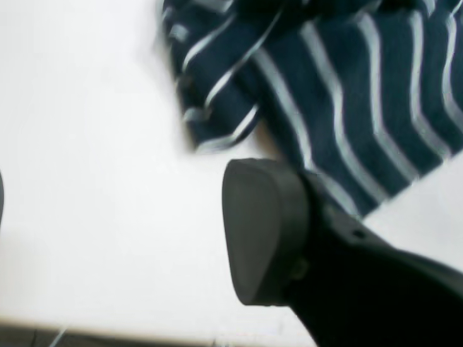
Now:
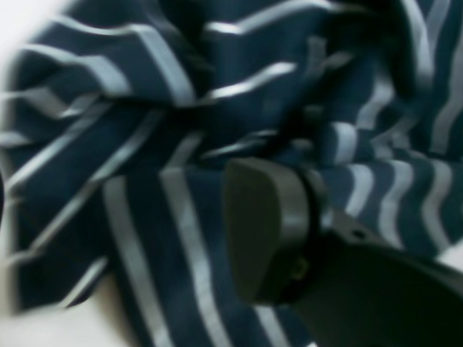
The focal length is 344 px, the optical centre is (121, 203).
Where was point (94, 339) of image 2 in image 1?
[218, 186]
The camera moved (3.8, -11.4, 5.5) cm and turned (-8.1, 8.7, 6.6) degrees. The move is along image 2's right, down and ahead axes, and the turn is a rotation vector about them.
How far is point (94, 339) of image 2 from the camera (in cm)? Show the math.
Match in image 1: (218, 186)
Lens distortion: small
Without the rotation = (218, 186) rotated by (8.1, -8.7, -6.6) degrees = (160, 130)
Disparity in y = 130 - 339 = -209 px
Pixels from centre = 130 - 203 = -73 px
Depth = (focal length · move down - pixels from centre · move ahead) / disparity = (344 · (-11.4) - (-73) · 5.5) / (-209) = (-3921.6 - (-401.5)) / (-209) = -3520.1 / (-209) = 16.8 cm
